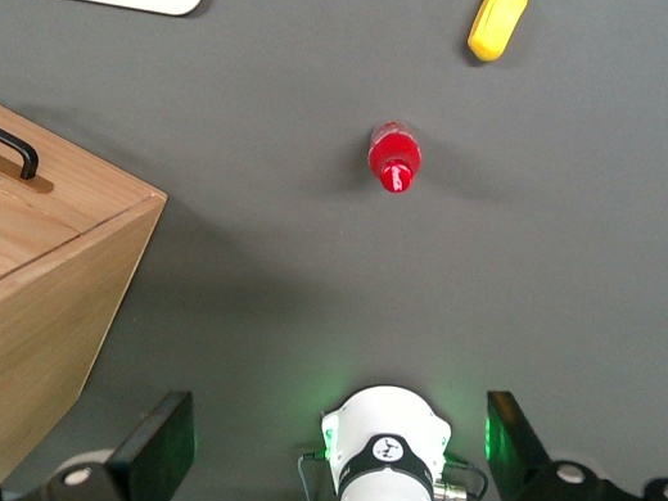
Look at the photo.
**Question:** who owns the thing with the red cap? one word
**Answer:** Unknown

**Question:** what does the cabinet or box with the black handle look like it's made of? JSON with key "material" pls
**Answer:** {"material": "wood"}

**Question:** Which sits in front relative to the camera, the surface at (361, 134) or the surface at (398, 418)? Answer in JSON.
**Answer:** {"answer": "surface at (361, 134)"}

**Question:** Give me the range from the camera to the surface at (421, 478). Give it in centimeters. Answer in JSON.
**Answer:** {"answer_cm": 61.2}

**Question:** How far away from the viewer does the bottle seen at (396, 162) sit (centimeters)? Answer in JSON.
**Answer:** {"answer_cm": 41.2}

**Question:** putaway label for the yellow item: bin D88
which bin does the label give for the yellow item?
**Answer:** bin D88

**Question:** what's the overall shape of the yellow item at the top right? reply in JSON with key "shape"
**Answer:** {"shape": "elongated with a rounded end"}

